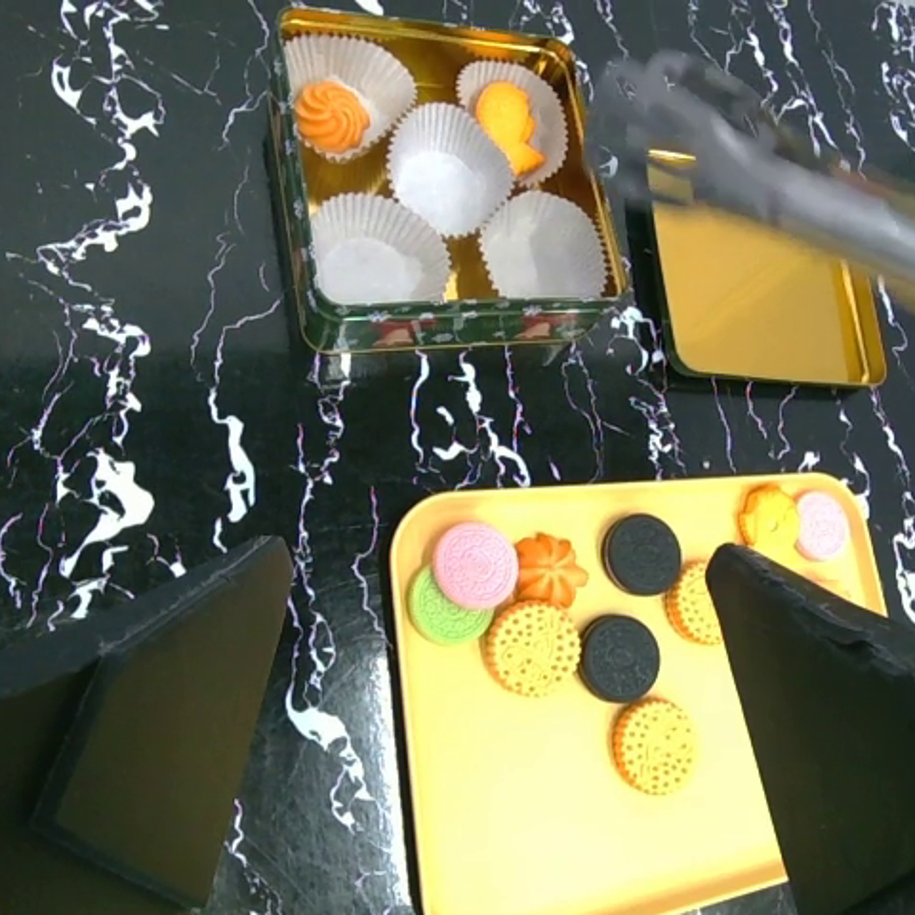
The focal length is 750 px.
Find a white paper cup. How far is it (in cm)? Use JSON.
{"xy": [450, 172], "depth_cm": 41.5}
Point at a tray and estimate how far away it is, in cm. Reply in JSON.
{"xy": [530, 828], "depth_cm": 36.3}
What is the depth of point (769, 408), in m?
0.488
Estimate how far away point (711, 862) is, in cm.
39.2
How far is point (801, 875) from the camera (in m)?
0.107
